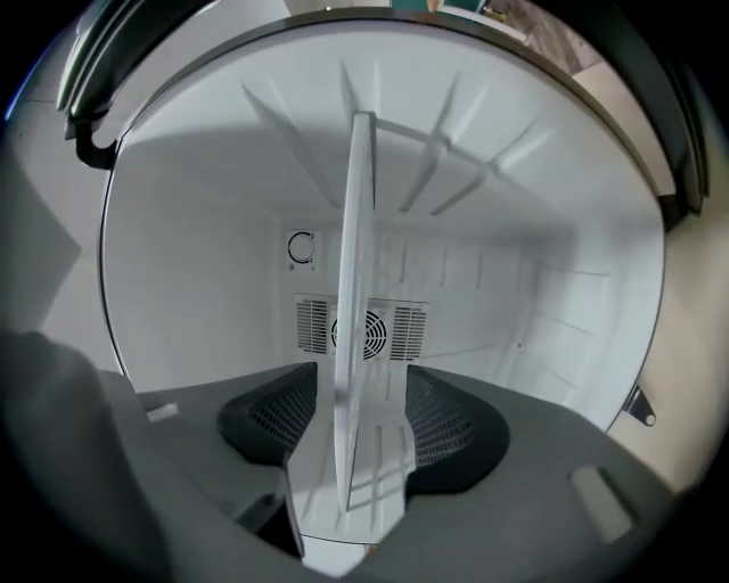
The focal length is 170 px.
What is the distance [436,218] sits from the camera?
8.28 inches

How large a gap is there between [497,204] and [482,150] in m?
0.086

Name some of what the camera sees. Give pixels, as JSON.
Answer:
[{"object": "white shelf", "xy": [355, 274]}]

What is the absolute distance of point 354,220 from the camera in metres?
0.065

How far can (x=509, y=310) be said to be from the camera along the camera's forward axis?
0.237 meters

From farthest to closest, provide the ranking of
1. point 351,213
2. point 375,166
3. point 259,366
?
1. point 259,366
2. point 375,166
3. point 351,213

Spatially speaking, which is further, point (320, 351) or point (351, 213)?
point (320, 351)

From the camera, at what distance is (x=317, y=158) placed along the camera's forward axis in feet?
0.318

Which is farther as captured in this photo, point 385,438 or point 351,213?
point 385,438

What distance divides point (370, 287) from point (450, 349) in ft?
0.543

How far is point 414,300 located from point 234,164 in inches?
10.23

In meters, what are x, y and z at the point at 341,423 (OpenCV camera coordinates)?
(-0.012, 0.067, 0.073)

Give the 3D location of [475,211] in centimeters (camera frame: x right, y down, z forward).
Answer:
(12.2, -8.6, 16.2)

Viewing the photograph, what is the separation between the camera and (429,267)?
0.780ft

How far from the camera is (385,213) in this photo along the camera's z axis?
220mm

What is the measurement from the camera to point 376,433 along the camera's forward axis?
0.249 meters

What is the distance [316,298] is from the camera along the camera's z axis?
0.259 meters

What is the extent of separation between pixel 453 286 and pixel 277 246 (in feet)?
0.896
